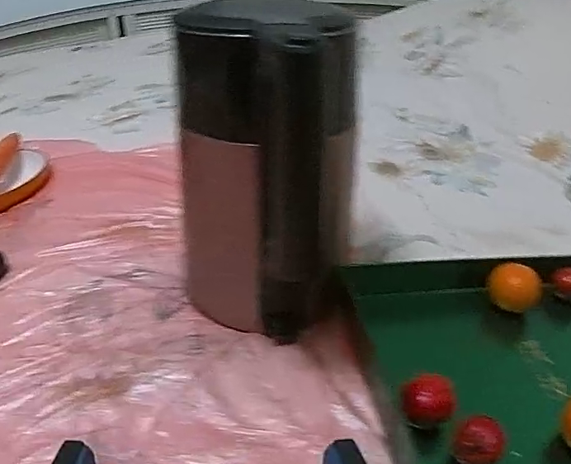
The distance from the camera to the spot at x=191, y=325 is 386 millimeters.
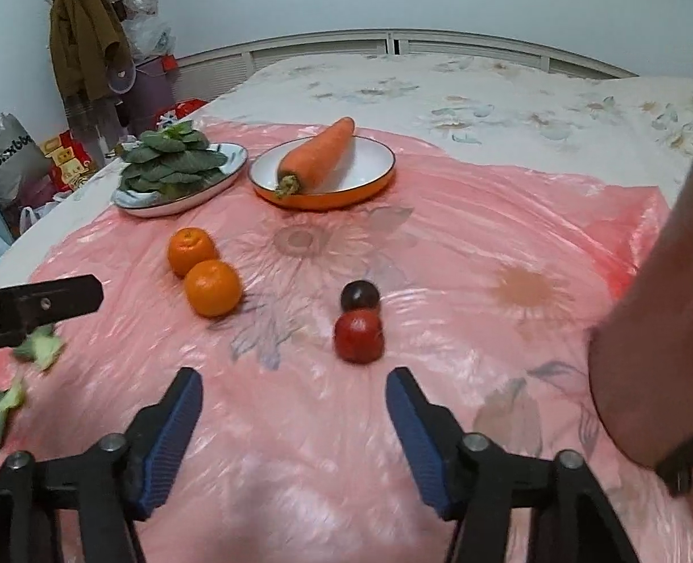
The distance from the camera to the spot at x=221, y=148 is 452 millimeters.
